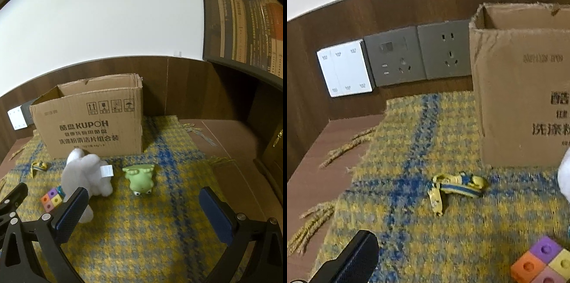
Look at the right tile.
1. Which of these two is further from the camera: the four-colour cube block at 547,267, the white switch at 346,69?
The more distant is the white switch.
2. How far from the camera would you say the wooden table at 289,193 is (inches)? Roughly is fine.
Depth: 14 in.
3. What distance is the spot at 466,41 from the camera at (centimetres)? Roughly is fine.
I'd say 35 cm.
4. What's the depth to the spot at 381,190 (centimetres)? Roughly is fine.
Maybe 29 cm.
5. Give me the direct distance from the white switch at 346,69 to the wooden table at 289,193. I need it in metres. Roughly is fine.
Best guess: 0.21 m.
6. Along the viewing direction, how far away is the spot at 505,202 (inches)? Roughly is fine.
Approximately 9 in.
